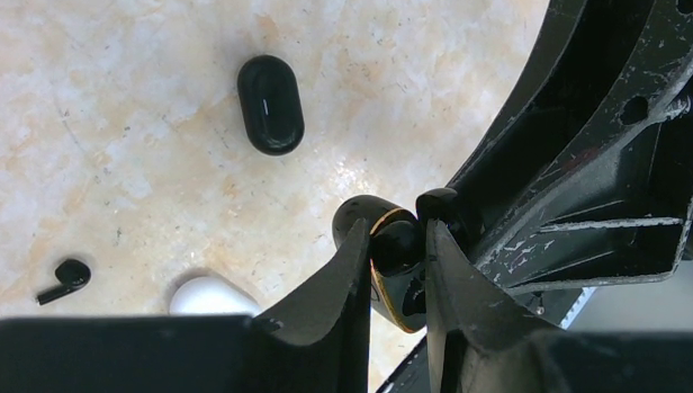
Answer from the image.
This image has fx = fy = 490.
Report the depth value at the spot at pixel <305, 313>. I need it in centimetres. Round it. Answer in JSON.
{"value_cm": 8}
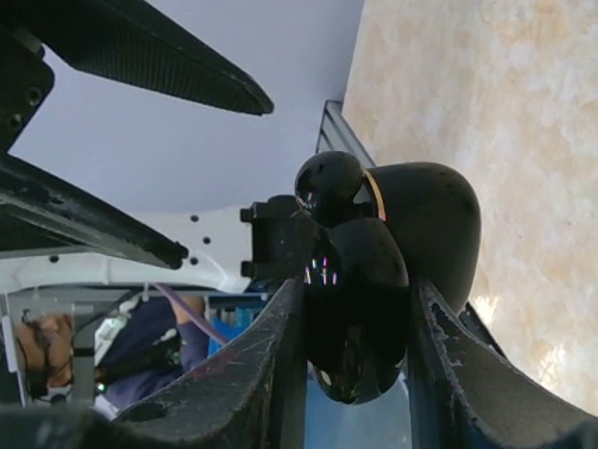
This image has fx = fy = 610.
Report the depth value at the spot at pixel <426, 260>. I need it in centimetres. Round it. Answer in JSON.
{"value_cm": 14}
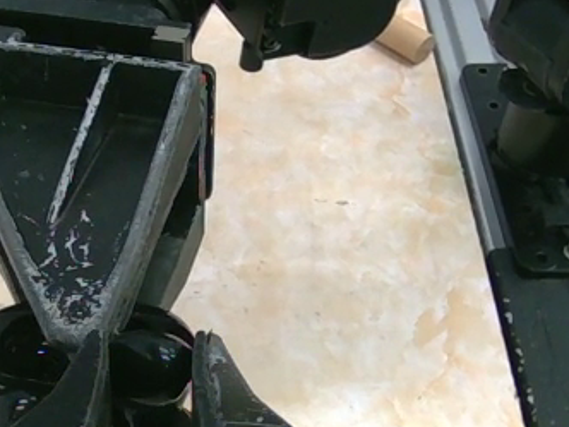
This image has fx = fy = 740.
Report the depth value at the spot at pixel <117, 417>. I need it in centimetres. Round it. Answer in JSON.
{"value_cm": 14}
